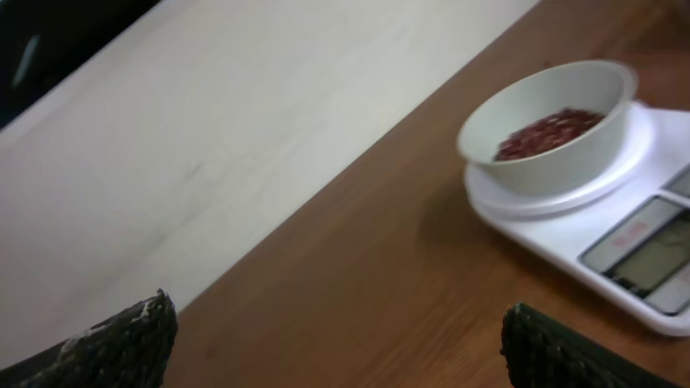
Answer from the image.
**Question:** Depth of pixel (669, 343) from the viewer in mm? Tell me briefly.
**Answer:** 187mm, roughly.

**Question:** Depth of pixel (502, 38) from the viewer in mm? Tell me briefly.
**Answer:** 662mm, roughly.

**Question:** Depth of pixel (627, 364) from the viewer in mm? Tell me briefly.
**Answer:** 63mm, roughly.

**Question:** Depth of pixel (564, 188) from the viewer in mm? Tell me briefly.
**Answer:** 251mm, roughly.

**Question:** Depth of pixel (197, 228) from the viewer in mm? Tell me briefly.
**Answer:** 605mm, roughly.

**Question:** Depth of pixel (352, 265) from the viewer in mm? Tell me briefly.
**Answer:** 417mm, roughly.

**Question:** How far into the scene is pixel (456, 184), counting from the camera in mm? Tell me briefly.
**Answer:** Estimated at 408mm.

